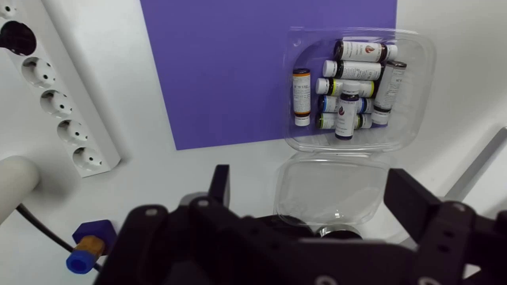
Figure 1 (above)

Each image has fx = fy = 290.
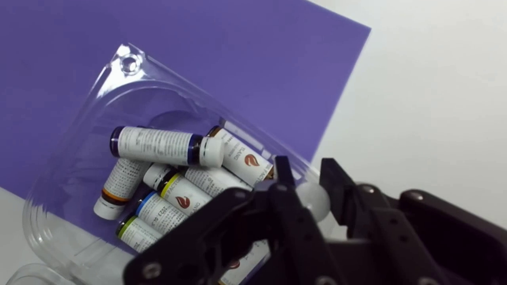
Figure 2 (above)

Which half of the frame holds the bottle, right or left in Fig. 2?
left
